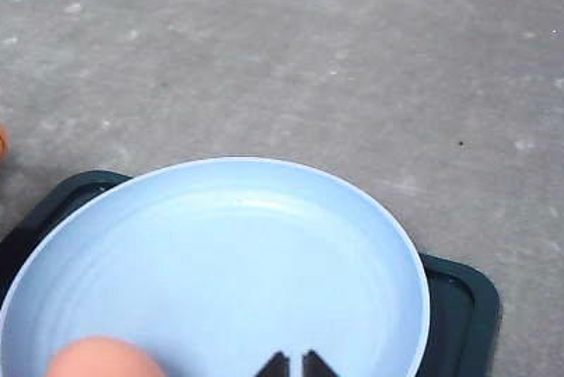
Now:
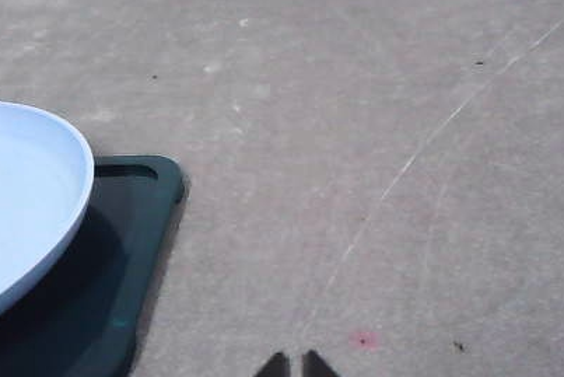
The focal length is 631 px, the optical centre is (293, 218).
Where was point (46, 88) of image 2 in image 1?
[351, 133]
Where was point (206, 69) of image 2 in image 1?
[517, 145]
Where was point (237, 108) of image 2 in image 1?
[554, 212]
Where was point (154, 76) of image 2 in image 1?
[461, 142]
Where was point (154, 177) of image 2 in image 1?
[470, 297]
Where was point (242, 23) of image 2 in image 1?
[559, 84]
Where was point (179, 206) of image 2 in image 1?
[493, 341]
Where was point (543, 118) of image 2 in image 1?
out of view
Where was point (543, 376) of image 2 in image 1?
out of view
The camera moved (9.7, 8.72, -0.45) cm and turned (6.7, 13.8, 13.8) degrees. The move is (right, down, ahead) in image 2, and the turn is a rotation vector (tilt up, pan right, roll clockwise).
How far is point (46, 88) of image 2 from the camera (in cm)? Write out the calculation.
Same point in image 1: (351, 133)
Lens distortion: small
Corrected for the turn = (351, 133) rotated by (-6.7, -13.8, -13.8) degrees = (186, 213)
Disparity in x = 186 − 46 = 140 px
Pixels from centre = 186 − 293 = -107 px
Depth = (focal length × move right − pixels from centre × move ahead) ÷ disparity = (631 × 9.7 − (-107) × (-0.45)) ÷ 140 = (6120.7 − 48.15) ÷ 140 = 6072.55 ÷ 140 = 43.4 cm
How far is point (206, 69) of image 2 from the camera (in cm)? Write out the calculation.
Same point in image 1: (517, 145)
Lens distortion: small
Corrected for the turn = (517, 145) rotated by (-6.7, -13.8, -13.8) degrees = (343, 190)
Disparity in x = 343 − 206 = 137 px
Pixels from centre = 343 − 293 = 50 px
Depth = (focal length × move right − pixels from centre × move ahead) ÷ disparity = (631 × 9.7 − 50 × (-0.45)) ÷ 137 = (6120.7 − (-22.5)) ÷ 137 = 6143.2 ÷ 137 = 44.8 cm
